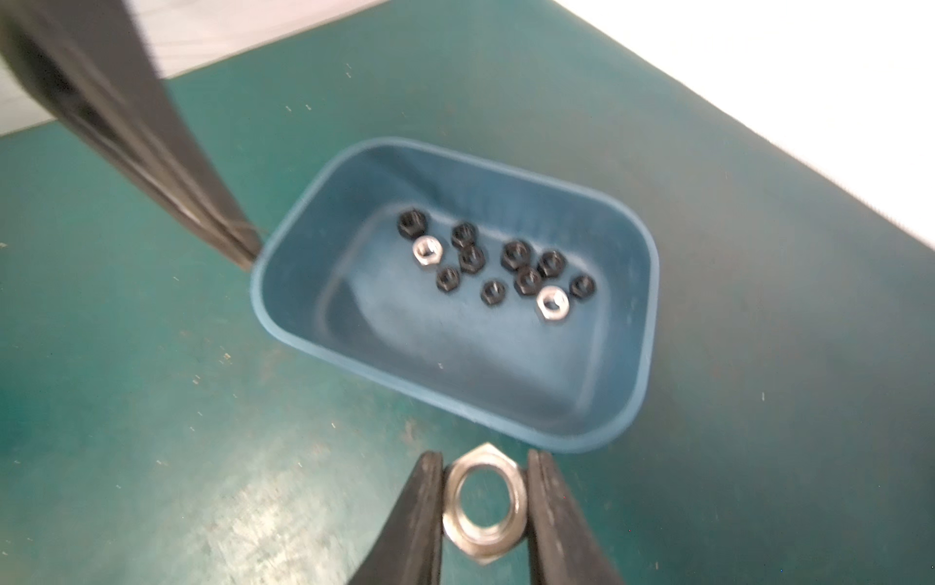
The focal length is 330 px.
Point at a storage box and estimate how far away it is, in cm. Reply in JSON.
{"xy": [505, 196], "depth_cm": 27.9}
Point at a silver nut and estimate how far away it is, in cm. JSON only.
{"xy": [480, 544], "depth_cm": 7.8}
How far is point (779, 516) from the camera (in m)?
0.212
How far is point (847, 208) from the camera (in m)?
0.336
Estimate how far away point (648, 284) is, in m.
0.219
